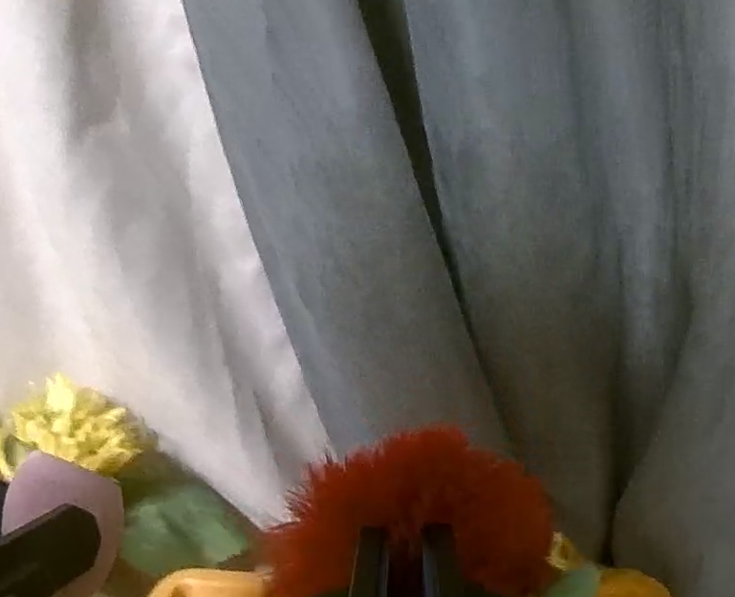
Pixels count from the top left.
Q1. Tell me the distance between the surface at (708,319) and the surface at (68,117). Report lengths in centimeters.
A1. Around 35 centimeters.

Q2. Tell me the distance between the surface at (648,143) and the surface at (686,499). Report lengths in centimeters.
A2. Around 19 centimeters.

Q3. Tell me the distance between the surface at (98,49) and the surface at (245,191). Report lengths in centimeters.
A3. Around 14 centimeters.

